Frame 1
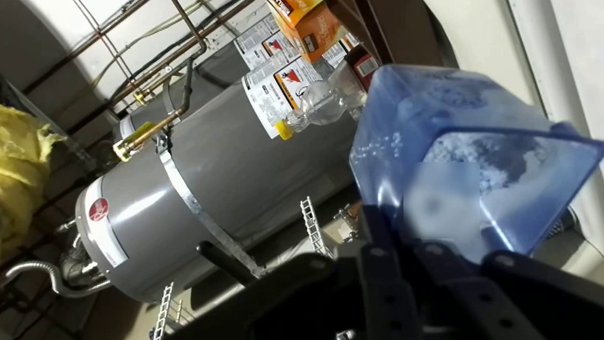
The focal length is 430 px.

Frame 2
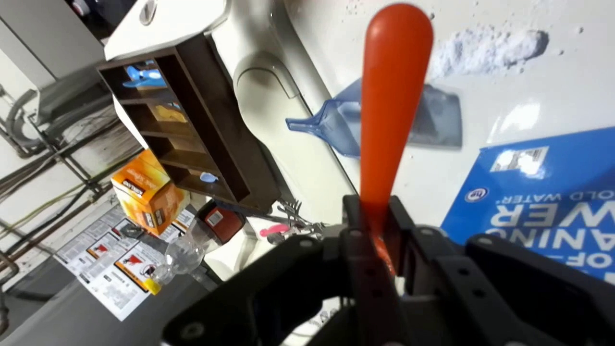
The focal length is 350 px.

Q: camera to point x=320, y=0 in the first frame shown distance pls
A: 0.78m
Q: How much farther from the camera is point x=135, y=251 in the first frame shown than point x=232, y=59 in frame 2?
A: 0.80m
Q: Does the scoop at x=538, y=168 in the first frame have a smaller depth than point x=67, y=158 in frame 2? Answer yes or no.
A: Yes
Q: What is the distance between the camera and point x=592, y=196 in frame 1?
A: 0.38m
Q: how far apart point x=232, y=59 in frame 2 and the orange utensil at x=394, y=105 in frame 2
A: 0.43m
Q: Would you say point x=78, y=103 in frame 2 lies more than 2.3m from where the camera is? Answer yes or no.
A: No
